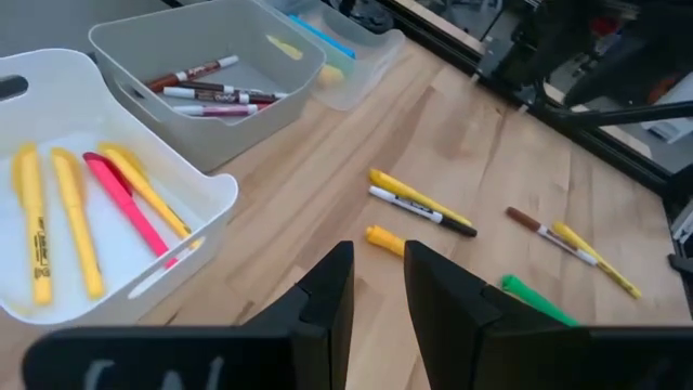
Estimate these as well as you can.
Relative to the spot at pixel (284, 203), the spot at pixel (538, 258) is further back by 8cm.
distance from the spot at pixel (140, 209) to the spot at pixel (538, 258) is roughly 44cm
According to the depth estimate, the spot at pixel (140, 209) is 29cm from the camera.
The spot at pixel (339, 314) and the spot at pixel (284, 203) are 29cm apart.
